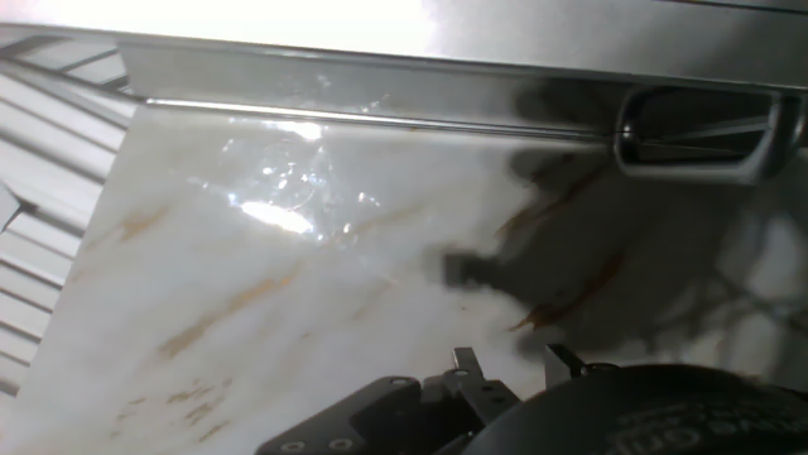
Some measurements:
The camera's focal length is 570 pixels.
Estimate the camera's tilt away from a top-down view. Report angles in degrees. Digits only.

5

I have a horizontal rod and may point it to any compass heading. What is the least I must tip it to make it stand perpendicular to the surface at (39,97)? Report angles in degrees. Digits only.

89

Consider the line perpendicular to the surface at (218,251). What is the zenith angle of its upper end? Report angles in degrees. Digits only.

0

